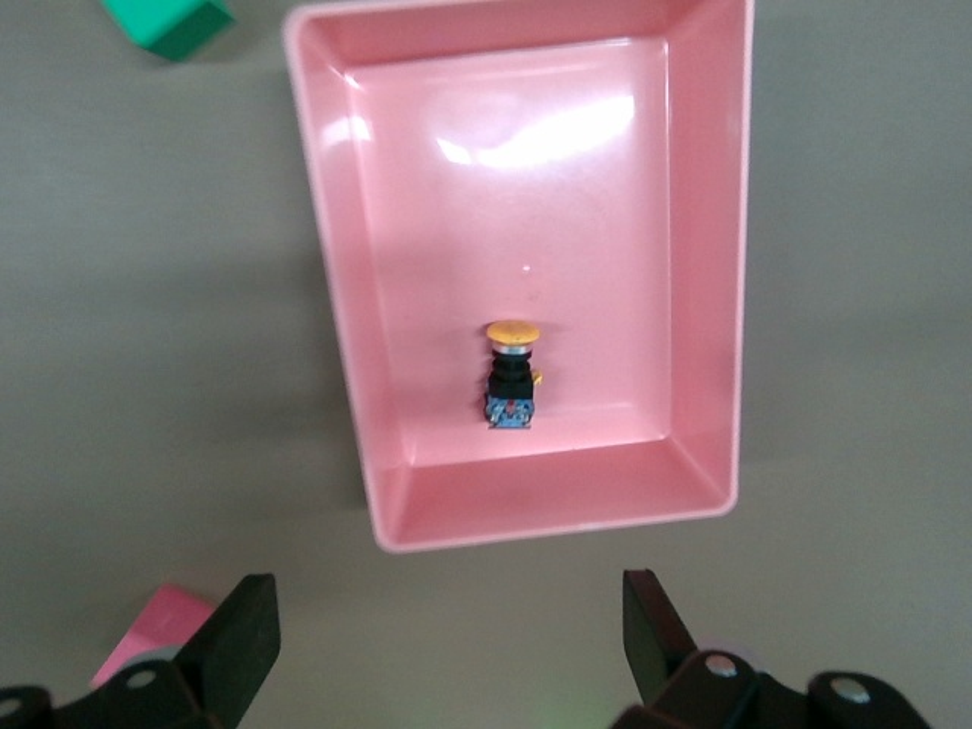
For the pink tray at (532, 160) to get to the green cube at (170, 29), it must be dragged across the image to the left.
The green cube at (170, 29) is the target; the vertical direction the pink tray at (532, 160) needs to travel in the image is up.
